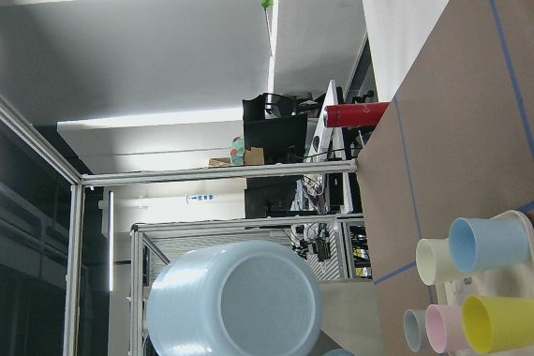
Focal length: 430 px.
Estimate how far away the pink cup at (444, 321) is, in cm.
63.6
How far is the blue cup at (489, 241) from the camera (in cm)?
57.0
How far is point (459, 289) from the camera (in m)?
0.78
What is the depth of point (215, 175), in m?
1.39
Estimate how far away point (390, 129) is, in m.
1.08
